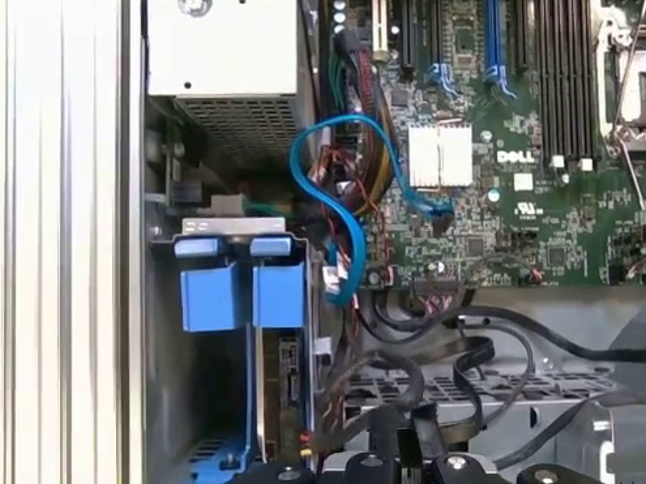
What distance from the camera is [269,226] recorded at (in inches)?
8.89

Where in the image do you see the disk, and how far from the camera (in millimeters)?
(291, 389), 223 millimeters

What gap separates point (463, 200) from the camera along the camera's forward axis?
359 mm

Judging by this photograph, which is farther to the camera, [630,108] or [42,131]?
[42,131]

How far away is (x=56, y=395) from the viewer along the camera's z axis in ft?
1.22

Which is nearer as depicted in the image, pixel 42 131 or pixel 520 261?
pixel 520 261

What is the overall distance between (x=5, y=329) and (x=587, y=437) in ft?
1.25

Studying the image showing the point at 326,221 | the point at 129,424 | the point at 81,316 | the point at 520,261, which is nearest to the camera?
the point at 129,424

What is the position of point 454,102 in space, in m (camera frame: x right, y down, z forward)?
(0.093, -0.098, 0.364)

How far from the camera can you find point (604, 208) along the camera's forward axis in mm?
358

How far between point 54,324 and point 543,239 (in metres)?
0.35

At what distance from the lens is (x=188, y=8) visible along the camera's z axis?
22.5 centimetres

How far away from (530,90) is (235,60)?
234 mm

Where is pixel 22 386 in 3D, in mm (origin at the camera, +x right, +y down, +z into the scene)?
(-212, 103, 372)

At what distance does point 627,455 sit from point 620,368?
0.05m

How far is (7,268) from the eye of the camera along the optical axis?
38.1 cm

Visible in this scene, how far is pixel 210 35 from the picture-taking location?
0.736 feet

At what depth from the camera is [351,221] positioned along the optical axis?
0.26m

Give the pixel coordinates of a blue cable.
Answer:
[333, 200]
